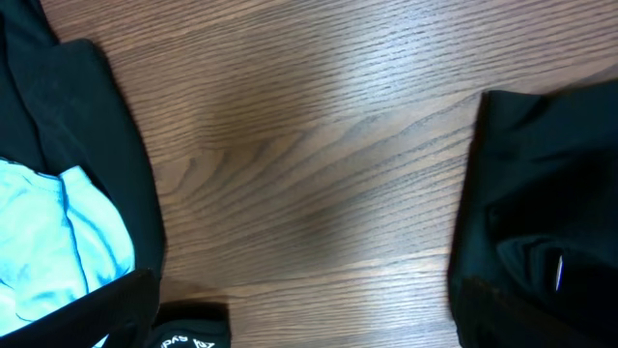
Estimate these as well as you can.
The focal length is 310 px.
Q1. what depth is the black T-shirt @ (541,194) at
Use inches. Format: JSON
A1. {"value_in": 9.1}

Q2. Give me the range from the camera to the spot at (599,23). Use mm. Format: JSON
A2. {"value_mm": 206}

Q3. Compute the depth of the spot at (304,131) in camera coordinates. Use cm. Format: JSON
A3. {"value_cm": 24.1}

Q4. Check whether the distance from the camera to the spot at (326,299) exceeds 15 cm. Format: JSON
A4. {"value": true}

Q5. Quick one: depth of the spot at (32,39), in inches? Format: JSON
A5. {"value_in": 9.0}

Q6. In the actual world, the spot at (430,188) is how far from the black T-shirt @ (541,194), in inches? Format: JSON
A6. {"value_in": 3.1}

